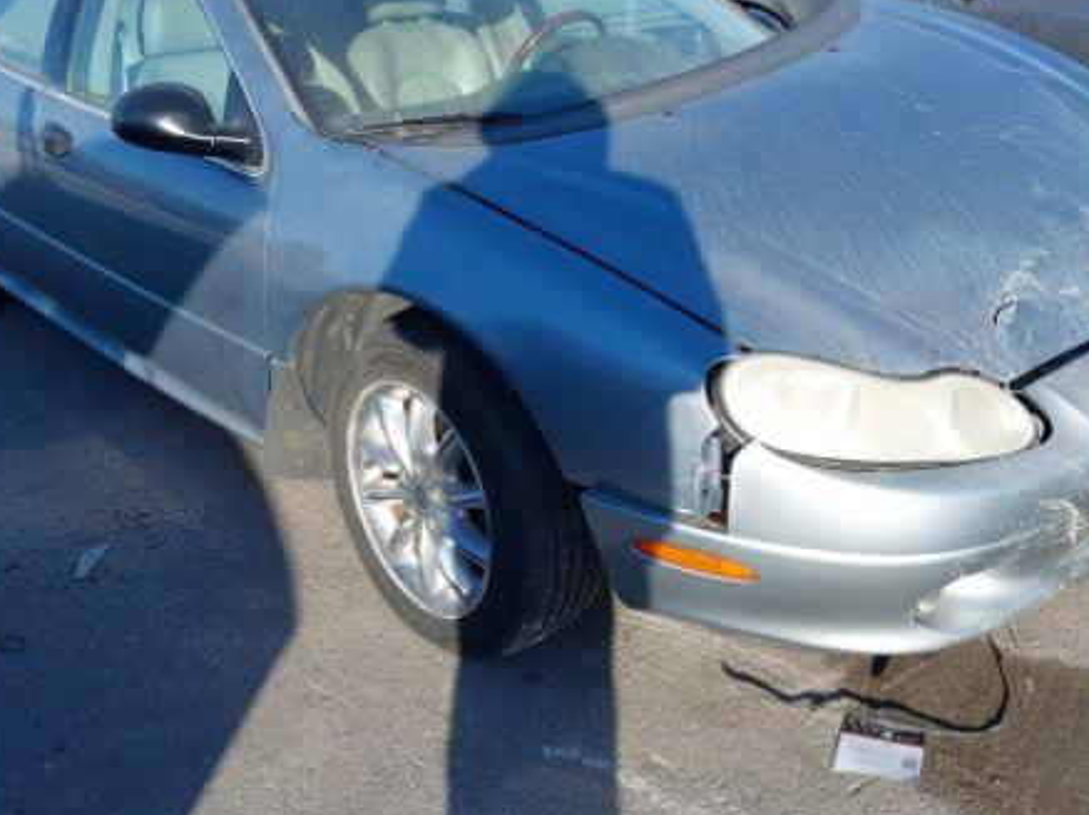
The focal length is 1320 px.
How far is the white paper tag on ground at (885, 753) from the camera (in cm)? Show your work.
Edges: (833, 749), (926, 749)
Actual size: about 18.0 cm
Apparent size = 926 - 833 = 93 px
Depth = focal length * actual size / apparent size = 1320 * 18.0 / 93 = 255.5 cm
